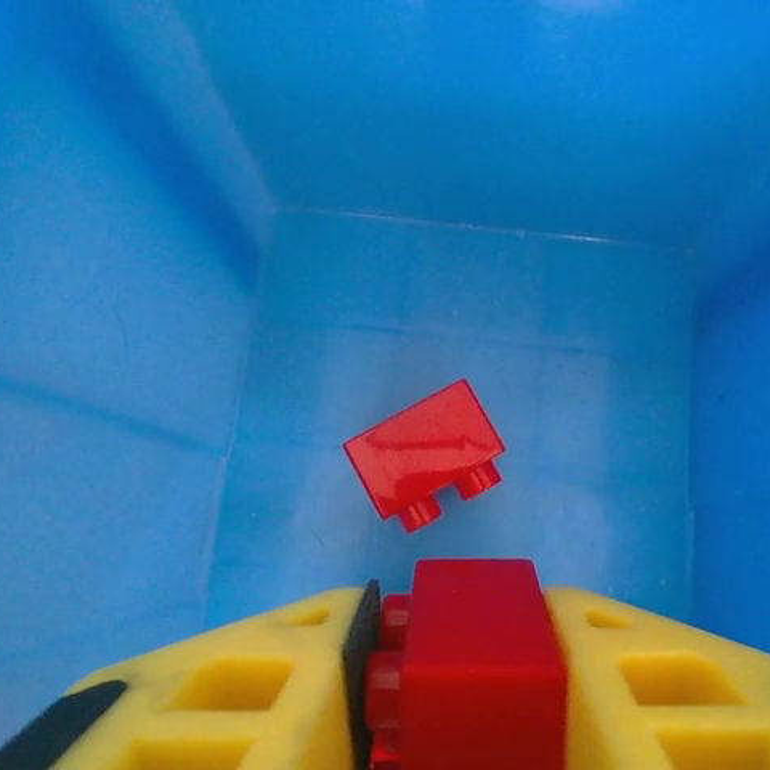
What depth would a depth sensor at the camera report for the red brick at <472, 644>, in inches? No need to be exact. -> ~3 inches
